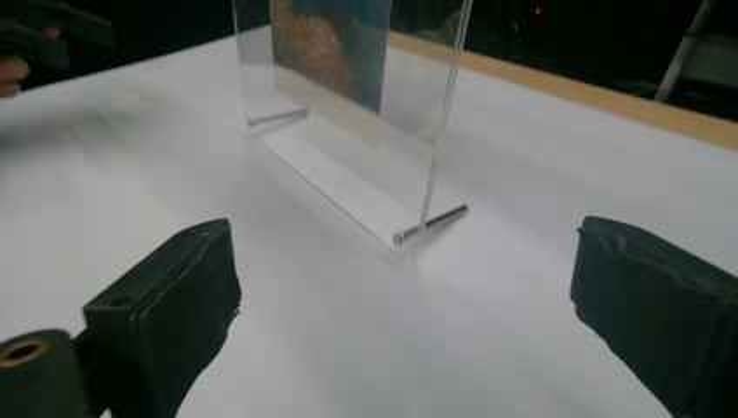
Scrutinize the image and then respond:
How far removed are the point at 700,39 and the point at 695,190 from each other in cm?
147.1

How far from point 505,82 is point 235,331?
0.396m

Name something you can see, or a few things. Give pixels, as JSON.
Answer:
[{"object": "pin", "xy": [430, 223]}]

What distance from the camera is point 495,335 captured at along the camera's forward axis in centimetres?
20.8

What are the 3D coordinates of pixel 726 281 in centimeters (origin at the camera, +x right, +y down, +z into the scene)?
(5.8, 1.2, 6.1)

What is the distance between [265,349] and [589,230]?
0.179 metres

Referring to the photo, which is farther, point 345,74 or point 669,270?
point 345,74

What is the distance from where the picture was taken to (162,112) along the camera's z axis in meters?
0.432

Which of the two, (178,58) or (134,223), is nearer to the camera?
(134,223)

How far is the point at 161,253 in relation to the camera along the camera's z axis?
0.244 feet

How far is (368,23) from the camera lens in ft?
0.695

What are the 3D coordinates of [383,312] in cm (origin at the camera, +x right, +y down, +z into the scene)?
(0.9, 6.1, 22.2)

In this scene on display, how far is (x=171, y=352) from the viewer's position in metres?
0.065

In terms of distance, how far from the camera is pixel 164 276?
66 millimetres

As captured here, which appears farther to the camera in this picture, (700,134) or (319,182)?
(700,134)

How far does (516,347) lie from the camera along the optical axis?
20.1 centimetres

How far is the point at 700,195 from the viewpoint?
0.282 m

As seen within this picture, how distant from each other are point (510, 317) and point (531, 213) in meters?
0.094
